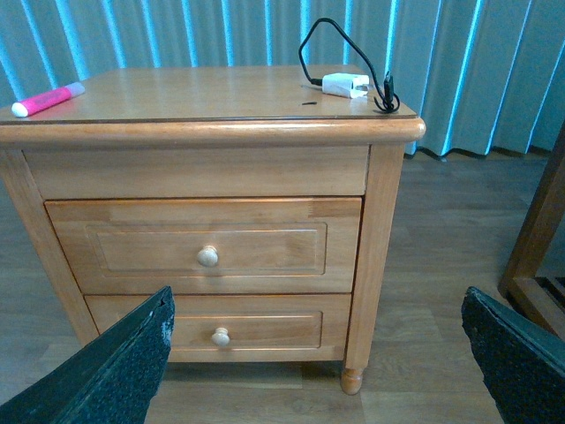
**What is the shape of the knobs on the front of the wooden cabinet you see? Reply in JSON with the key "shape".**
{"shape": "round"}

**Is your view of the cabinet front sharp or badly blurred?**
Sharp

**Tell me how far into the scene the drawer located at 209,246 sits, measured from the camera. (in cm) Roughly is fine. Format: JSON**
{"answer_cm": 44}

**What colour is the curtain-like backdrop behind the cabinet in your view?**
Blue

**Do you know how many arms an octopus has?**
Eight

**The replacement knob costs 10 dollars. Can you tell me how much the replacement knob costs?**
10 dollars

